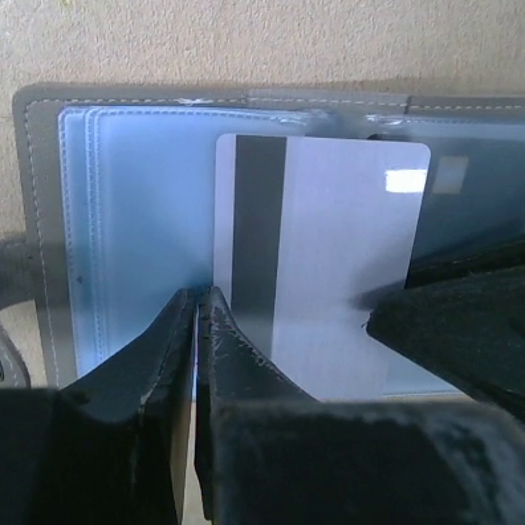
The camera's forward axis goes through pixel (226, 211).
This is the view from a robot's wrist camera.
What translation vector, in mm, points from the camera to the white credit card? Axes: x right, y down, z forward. (31, 10, 142)
